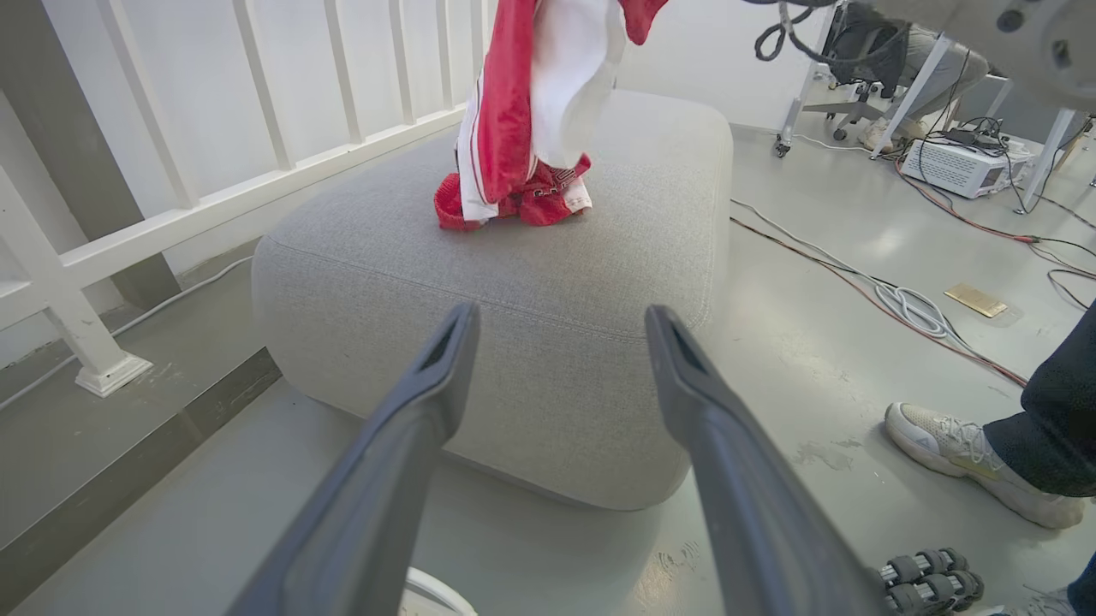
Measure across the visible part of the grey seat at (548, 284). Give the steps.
Real size ≈ 47.9 cm
Edges: (274, 230), (715, 318)
Apparent size = √((715 − 274)² + (318 − 230)²) = 450 px
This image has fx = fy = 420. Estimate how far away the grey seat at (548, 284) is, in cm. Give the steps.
Depth = focal length × real size / apparent size = 420 × 47.9 / 450 = 44.7 cm
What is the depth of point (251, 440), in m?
0.592
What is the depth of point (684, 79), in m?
2.442
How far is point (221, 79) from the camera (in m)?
0.822
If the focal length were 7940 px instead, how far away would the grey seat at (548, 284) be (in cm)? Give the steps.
Depth = focal length × real size / apparent size = 7940 × 47.9 / 450 = 845.2 cm
